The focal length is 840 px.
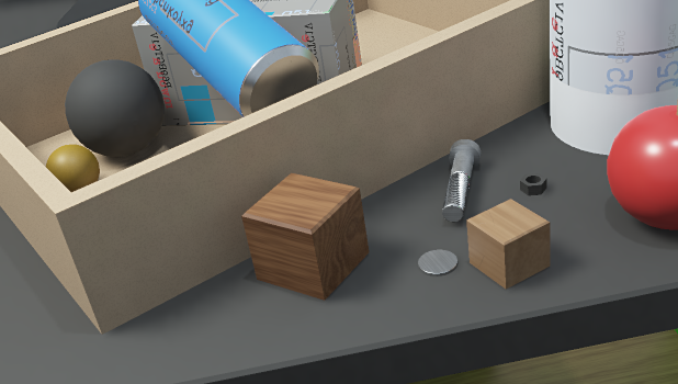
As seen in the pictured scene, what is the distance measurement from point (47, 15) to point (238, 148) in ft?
1.844

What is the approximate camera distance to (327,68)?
1.859 ft

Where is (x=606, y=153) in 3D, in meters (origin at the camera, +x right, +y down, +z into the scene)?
(0.159, -0.023, 0.506)

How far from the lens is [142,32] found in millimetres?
582

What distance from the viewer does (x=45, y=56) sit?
61.0cm

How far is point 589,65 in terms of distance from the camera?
48.3 centimetres

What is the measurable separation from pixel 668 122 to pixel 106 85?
1.120 ft

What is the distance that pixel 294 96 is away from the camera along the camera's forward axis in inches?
18.16

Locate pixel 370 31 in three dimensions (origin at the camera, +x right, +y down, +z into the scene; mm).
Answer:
(27, -137, 723)

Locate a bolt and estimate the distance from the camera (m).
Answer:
(460, 178), 0.479 m

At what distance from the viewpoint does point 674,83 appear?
1.575 feet

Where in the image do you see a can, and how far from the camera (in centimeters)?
(224, 34), 47.4 centimeters

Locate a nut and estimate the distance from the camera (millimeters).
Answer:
[533, 184], 478 millimeters

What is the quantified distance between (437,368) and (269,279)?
9.9cm

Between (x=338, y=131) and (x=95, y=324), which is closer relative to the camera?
(x=95, y=324)

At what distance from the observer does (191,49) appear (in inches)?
19.41

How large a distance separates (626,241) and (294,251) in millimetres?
170

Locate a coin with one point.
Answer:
(438, 262)

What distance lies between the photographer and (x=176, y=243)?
43.5 centimetres
